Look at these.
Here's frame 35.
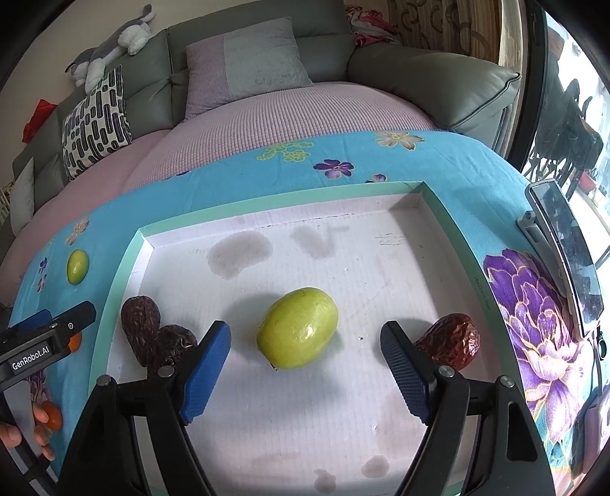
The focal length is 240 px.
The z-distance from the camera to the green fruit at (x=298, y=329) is 113 mm.
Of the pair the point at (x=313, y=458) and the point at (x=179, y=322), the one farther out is the point at (x=179, y=322).
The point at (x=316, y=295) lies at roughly 125 mm from the camera.
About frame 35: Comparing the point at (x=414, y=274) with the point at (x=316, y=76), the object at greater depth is the point at (x=316, y=76).
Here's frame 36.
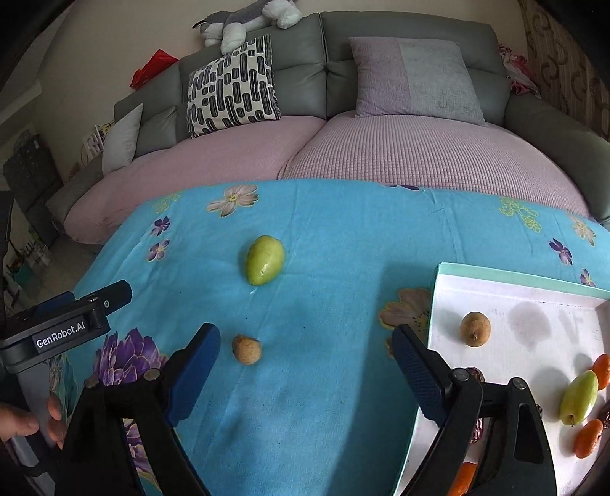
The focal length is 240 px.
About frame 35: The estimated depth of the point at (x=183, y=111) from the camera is 673 mm.
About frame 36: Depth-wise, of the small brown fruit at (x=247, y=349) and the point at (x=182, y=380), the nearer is the point at (x=182, y=380).
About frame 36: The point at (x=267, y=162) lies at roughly 468 mm from the camera.
